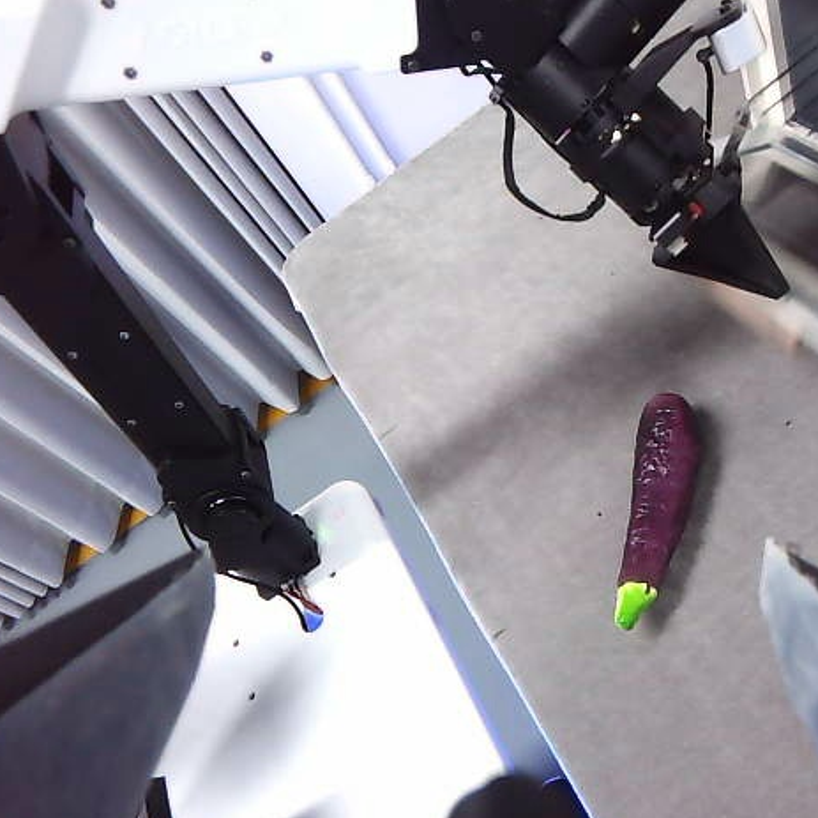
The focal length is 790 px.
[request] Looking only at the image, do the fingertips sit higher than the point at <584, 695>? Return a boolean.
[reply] true
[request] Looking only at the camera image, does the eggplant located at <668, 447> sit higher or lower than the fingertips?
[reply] higher
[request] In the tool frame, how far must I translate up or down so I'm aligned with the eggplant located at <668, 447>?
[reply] 0.142 m down
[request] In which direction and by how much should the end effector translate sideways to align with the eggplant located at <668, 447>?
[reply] 0.114 m to the right
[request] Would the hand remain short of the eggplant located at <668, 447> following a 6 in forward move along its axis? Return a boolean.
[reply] true
